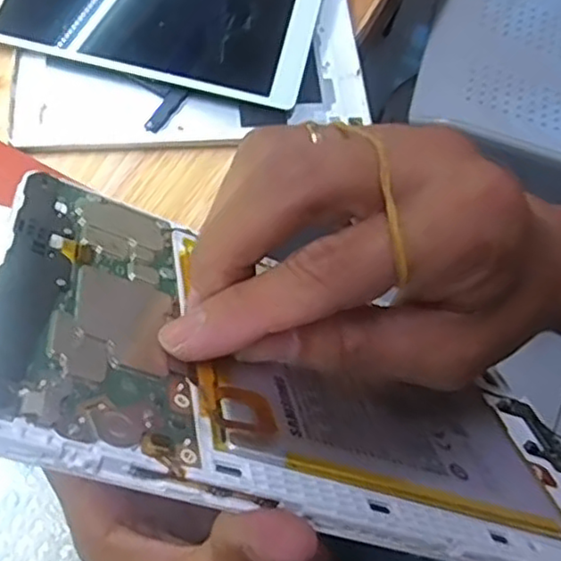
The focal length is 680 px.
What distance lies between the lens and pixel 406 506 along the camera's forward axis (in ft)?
0.59

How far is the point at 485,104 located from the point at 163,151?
0.51m

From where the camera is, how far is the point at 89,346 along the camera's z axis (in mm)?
164

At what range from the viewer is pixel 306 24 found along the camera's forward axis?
1.377ft

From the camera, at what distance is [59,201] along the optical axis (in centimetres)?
21.4

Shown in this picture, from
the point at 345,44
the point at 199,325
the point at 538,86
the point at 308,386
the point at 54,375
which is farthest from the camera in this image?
the point at 538,86

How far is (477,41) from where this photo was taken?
794mm

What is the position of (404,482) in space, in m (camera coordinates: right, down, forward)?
(0.032, 0.053, 0.186)

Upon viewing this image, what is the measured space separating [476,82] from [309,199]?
67.6cm

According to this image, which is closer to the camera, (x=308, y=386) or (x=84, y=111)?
(x=308, y=386)

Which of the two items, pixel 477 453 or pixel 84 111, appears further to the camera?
pixel 84 111

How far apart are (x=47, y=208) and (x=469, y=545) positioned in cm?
15.3

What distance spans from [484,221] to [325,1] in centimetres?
30.4

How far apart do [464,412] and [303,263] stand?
9.4 cm

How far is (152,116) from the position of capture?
0.39m

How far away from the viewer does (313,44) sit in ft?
1.38

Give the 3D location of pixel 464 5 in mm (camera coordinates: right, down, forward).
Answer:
(210, -320, 796)

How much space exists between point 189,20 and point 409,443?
30.0 centimetres

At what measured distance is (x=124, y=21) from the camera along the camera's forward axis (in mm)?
399

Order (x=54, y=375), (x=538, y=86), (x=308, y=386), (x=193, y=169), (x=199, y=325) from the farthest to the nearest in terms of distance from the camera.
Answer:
(x=538, y=86) → (x=193, y=169) → (x=308, y=386) → (x=199, y=325) → (x=54, y=375)

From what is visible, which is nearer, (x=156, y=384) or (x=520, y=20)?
(x=156, y=384)

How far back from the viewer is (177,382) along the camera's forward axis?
0.17m

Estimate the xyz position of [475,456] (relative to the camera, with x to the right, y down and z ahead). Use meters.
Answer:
(0.059, 0.053, 0.215)
